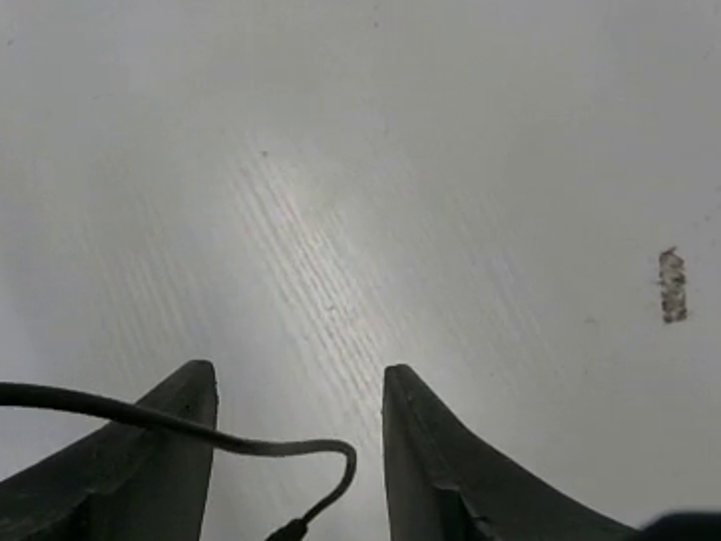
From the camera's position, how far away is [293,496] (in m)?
0.31

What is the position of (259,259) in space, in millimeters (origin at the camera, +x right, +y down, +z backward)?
(-44, -5, -337)

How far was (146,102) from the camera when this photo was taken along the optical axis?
1.197ft

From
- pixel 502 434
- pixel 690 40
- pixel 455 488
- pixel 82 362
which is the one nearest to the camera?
pixel 455 488

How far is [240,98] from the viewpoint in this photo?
1.185 feet

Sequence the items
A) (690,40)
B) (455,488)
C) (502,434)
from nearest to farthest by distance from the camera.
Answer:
(455,488) → (502,434) → (690,40)

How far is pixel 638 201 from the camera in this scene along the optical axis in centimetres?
33.1

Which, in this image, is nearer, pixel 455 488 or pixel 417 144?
pixel 455 488

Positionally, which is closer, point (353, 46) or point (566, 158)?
point (566, 158)

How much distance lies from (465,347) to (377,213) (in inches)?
2.70

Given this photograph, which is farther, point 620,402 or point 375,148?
point 375,148

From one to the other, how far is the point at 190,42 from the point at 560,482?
0.845 feet

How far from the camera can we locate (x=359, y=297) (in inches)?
12.92

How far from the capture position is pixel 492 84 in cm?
35.2

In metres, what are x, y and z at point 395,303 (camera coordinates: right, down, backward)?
(0.014, 0.014, -0.326)

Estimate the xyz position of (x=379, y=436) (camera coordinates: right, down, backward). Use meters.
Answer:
(0.007, 0.066, -0.310)

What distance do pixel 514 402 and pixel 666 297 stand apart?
7.5cm

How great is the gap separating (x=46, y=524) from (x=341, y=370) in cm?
25.0

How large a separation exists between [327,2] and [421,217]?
11.8 centimetres

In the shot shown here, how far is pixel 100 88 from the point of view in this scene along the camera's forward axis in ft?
1.21

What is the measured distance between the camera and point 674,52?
0.35 metres

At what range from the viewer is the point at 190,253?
0.34 meters
